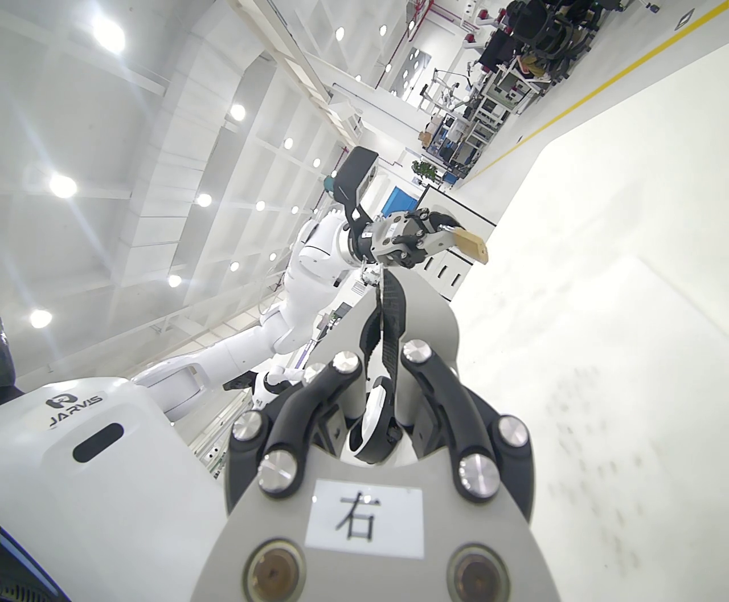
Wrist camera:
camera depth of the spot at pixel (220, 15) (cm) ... 295
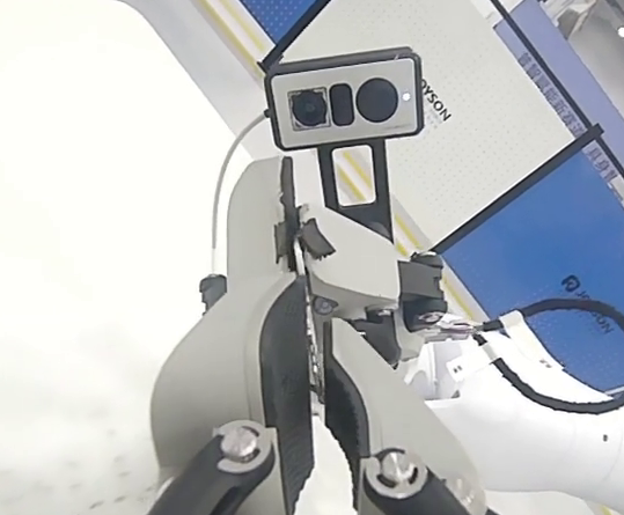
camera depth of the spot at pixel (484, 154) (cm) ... 303
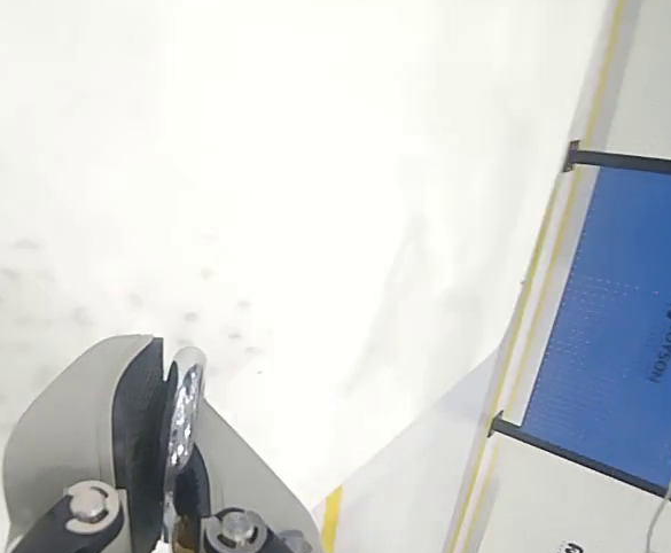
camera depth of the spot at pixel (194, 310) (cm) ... 21
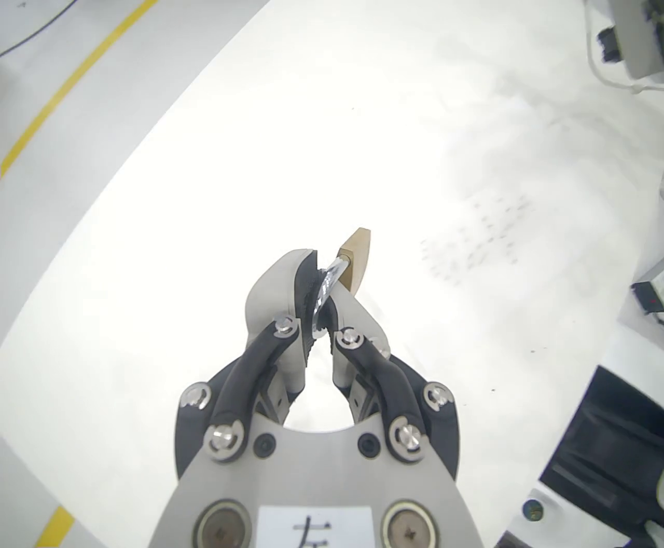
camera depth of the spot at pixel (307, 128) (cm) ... 30
